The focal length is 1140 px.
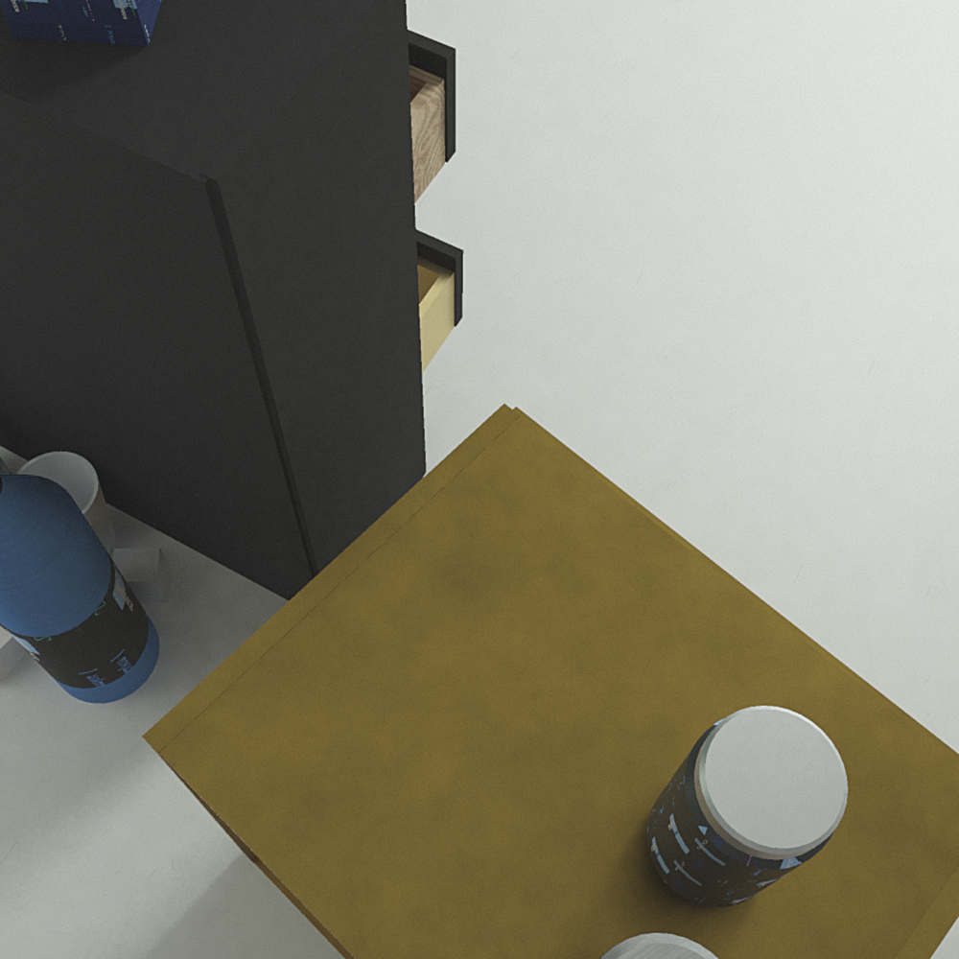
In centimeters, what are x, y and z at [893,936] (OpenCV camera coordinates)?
(20.3, 22.4, 56.0)

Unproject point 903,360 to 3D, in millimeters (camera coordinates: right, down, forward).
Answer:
(415, -117, 1116)

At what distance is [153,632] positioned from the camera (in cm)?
94.8

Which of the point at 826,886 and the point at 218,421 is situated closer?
the point at 826,886

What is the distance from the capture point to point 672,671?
62.2cm

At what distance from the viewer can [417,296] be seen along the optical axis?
0.814 m

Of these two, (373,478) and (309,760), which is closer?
(309,760)

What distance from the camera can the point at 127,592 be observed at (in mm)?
868

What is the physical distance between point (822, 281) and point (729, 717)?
788mm

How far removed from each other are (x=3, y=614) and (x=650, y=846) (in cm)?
46.1

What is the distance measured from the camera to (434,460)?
3.451 feet

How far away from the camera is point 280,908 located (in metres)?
0.865

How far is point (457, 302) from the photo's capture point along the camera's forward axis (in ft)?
3.136

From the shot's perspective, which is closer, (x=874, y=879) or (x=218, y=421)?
(x=874, y=879)

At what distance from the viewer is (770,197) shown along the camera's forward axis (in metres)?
1.212

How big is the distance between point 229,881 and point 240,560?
25.5cm

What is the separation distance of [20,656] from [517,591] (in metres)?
0.515
